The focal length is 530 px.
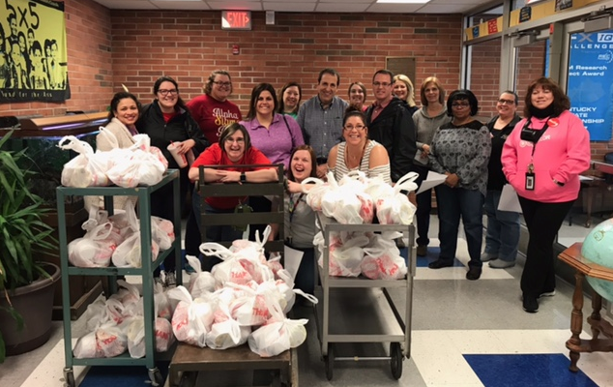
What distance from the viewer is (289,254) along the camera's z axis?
3.03 metres

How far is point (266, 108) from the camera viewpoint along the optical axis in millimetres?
3525

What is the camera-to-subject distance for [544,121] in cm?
330

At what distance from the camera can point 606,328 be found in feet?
8.94

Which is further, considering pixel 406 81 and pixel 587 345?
pixel 406 81

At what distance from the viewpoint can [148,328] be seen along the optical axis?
2.40 metres

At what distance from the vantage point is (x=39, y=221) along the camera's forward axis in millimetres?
2928

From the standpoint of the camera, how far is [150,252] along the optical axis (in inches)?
93.0

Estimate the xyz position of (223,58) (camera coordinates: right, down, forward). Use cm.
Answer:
(-98, -161, 629)

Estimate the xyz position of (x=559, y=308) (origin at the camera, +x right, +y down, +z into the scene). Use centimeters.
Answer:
(169, 76, 352)

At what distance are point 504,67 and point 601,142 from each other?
1.62m

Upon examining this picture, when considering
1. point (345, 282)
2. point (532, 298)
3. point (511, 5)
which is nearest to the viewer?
point (345, 282)

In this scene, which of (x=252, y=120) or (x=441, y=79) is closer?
(x=252, y=120)

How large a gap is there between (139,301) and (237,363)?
74 centimetres

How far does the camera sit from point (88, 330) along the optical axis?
2.55 meters

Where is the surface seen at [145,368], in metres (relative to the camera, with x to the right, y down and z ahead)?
(-0.82, 0.89, 2.70)

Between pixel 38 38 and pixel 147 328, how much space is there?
301 cm

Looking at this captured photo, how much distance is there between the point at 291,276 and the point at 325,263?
0.53m

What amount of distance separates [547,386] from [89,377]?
2.25 meters

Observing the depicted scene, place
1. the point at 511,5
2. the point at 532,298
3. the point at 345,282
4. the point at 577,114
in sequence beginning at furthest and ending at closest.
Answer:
the point at 511,5
the point at 577,114
the point at 532,298
the point at 345,282

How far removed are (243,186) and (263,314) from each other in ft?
2.41

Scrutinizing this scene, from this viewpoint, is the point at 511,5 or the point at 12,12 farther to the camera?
the point at 511,5

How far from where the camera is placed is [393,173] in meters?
3.83
